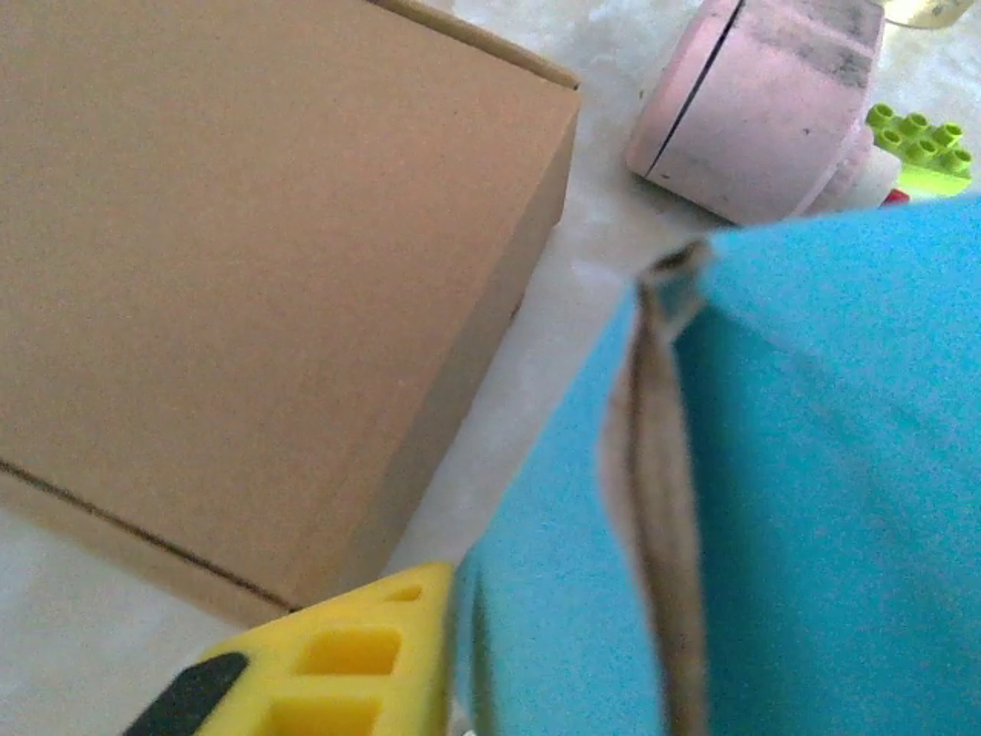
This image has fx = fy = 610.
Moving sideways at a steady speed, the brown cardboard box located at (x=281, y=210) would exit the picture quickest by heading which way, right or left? left
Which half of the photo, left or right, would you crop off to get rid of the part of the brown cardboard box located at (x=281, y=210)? left
